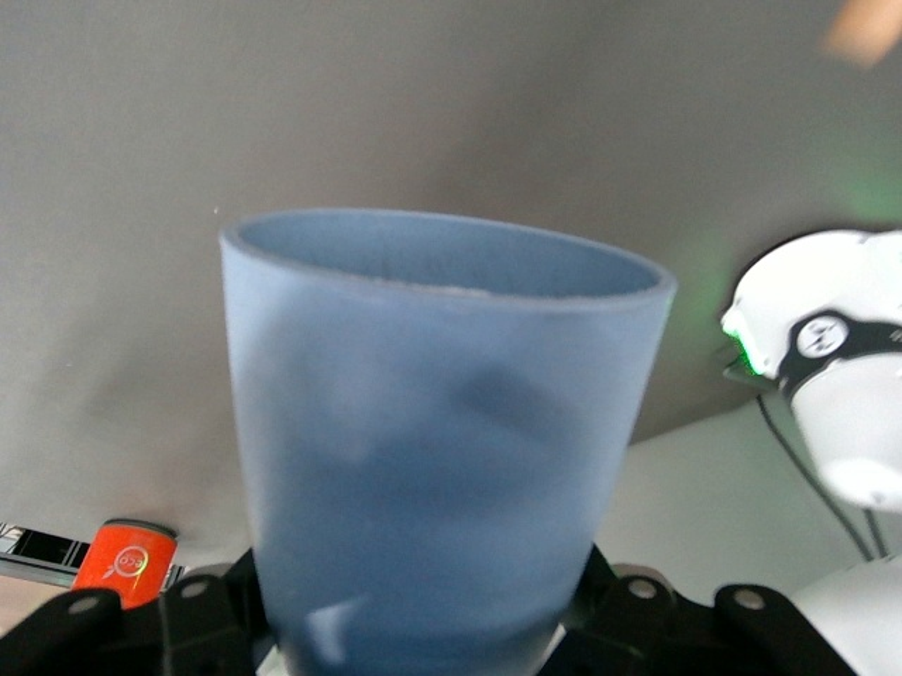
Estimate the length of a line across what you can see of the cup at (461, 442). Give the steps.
Physical size: about 7.1 cm
Edge pixels: (238, 442), (627, 442)
Size in the image = 627 - 238 = 389 px
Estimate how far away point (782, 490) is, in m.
0.718
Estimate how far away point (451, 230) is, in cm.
15.0
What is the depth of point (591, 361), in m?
0.081
